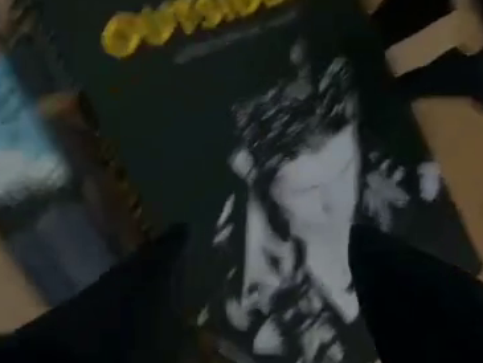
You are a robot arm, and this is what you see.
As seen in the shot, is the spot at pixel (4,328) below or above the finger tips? below
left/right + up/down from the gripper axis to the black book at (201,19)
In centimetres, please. left by 2.2cm; up by 5.3cm
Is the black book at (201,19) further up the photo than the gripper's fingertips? yes
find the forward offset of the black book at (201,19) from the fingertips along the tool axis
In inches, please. 3.4in
